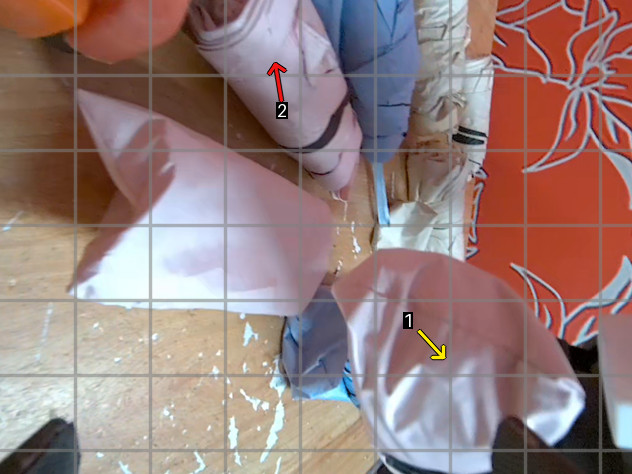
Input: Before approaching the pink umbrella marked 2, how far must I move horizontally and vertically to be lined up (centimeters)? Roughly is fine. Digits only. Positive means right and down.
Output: (0, -5)
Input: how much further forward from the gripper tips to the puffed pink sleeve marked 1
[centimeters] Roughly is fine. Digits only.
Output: 3
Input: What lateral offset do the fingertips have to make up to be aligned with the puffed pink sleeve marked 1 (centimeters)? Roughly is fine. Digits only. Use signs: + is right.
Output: 5
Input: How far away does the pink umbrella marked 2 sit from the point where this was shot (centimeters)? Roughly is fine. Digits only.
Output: 20
